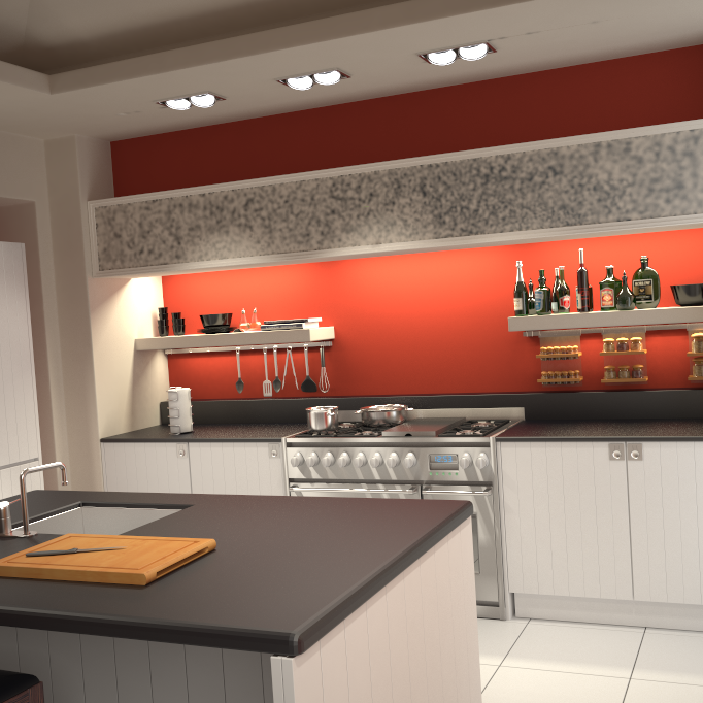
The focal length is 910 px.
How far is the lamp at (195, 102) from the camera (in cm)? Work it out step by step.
Opposite edges: (166, 107), (223, 97)
Real size ≈ 32.8 cm
Size in pixels = √((223 - 166)² + (107 - 97)²) = 58 px
Depth = focal length × real size / size in pixels = 910 × 32.8 / 58 = 514.6 cm
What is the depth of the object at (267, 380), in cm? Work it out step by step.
Opposite edges: (264, 346), (264, 397)
Real size ≈ 35.6 cm
Size in pixels = 397 - 346 = 51 px
Depth = focal length × real size / size in pixels = 910 × 35.6 / 51 = 635.2 cm
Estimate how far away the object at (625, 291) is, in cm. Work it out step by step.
Opposite edges: (623, 270), (625, 310)
Real size ≈ 22.2 cm
Size in pixels = √((625 - 623)² + (310 - 270)²) = 40 px
Depth = focal length × real size / size in pixels = 910 × 22.2 / 40 = 505.1 cm
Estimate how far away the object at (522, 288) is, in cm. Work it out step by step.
Opposite edges: (520, 260), (520, 316)
Real size ≈ 33.1 cm
Size in pixels = 316 - 260 = 56 px
Depth = focal length × real size / size in pixels = 910 × 33.1 / 56 = 537.9 cm
